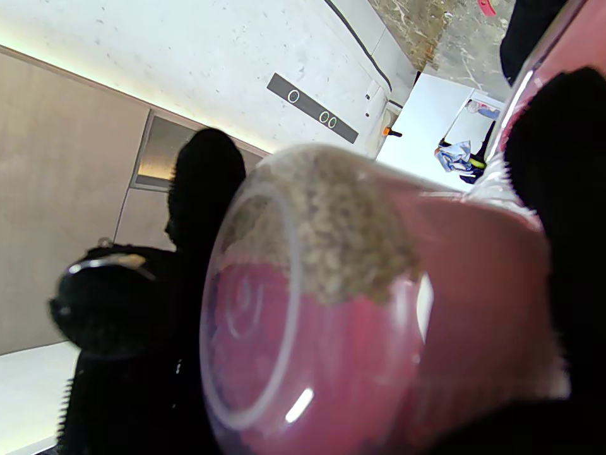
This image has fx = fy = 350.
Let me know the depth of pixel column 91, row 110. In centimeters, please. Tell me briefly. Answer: Depth: 62.0 cm.
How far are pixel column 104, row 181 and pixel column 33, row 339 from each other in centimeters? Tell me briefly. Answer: About 40.5 cm.
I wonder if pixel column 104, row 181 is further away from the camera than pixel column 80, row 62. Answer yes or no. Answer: Yes.
